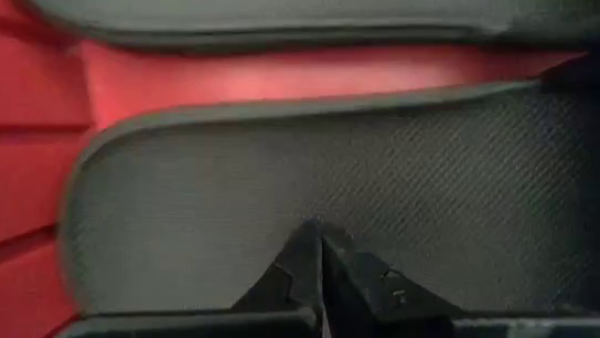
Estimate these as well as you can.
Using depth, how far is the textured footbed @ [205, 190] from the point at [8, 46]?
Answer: About 2.8 inches.
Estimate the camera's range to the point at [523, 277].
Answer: About 4.5 inches.
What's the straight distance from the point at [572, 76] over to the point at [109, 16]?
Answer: About 5.5 inches.
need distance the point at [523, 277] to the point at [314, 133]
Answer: About 3.1 inches.
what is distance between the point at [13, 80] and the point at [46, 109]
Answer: About 0.5 inches.
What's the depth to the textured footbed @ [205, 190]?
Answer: About 4.7 inches.
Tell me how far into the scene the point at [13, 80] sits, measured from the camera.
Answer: About 3.9 inches.
